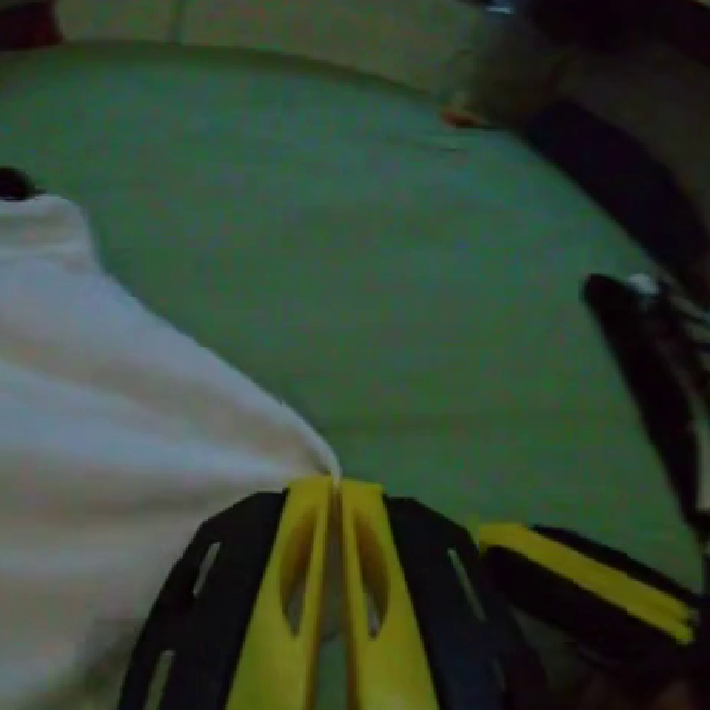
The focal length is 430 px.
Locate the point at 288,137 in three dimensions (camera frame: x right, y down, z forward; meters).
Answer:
(-0.128, -0.459, 0.876)

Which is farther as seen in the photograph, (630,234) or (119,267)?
(630,234)

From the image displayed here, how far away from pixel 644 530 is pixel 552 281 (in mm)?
491

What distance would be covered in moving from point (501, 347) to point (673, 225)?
144.7 cm

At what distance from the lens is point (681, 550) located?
47.1 cm

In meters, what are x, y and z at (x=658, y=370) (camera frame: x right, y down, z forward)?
(0.516, -0.012, 0.656)

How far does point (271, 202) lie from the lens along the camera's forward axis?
629 millimetres

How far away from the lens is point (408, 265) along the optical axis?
2.094 feet

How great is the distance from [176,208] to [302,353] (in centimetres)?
28.0

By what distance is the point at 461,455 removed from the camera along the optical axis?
42.9 centimetres

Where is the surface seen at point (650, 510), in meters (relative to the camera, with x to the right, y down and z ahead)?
(0.408, 0.178, 0.487)

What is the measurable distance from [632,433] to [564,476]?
0.680 feet

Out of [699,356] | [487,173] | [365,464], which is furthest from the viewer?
[487,173]

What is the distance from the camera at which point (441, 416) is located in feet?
1.50

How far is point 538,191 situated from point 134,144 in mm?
1109

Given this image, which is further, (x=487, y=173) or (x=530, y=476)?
(x=487, y=173)

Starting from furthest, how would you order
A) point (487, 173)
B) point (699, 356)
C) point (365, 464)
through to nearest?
point (487, 173)
point (699, 356)
point (365, 464)

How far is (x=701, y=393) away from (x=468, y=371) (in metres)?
0.42

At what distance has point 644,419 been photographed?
0.62 m

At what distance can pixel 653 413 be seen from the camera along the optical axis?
2.091 ft

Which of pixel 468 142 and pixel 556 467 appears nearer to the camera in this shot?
pixel 556 467

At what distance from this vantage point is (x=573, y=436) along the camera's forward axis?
51.1cm

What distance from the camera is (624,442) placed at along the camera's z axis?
0.55 m
